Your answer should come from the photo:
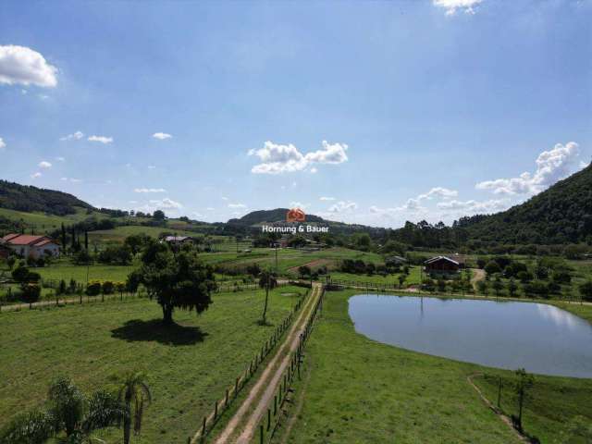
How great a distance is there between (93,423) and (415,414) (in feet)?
68.4

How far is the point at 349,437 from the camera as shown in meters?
22.5

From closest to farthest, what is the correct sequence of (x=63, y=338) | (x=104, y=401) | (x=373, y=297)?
(x=104, y=401) → (x=63, y=338) → (x=373, y=297)

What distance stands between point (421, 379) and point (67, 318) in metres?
40.7

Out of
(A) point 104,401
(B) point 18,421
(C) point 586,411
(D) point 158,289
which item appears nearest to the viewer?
(B) point 18,421

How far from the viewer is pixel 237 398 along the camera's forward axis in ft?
87.2

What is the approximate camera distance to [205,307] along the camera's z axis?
4444 cm

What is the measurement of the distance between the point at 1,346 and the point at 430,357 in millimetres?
42309

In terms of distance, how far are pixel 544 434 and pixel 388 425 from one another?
36.7 ft

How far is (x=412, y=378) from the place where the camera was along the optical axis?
110 feet

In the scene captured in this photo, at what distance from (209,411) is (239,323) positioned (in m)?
24.0

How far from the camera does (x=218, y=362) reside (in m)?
33.5

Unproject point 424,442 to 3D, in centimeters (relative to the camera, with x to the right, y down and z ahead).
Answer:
(784, 1351, 2255)

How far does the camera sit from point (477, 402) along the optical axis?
2948cm

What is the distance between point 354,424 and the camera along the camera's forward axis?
24.2 metres

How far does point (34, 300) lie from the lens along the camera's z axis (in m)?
51.4

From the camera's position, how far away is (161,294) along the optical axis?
43.6 meters

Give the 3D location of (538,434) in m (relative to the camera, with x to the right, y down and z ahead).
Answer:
(16.67, 14.58, 25.28)

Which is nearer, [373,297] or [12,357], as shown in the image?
[12,357]

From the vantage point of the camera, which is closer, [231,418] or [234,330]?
[231,418]

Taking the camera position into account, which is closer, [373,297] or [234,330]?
[234,330]

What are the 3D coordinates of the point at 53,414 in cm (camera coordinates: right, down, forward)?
(-962, 764, 1459)

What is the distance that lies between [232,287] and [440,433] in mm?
60293
